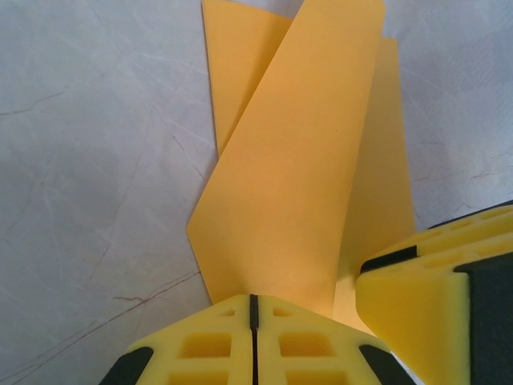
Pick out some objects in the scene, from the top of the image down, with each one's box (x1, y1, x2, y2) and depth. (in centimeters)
1. orange paper sheet: [188, 0, 384, 316], 10.0 cm
2. orange paper sheet: [204, 0, 414, 331], 9.7 cm

